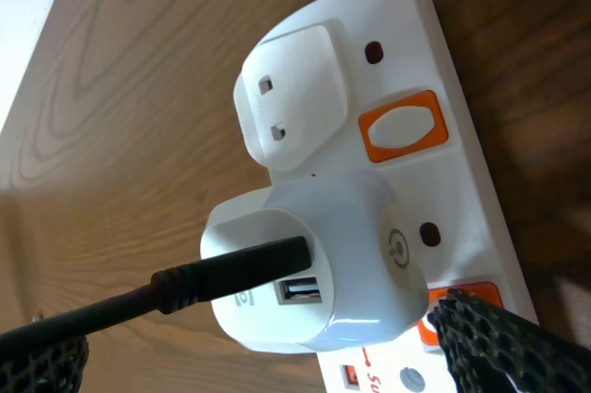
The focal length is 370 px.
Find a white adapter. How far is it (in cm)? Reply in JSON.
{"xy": [290, 316], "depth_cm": 9.5}
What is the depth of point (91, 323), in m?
0.065
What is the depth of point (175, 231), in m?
0.245
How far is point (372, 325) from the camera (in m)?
0.085
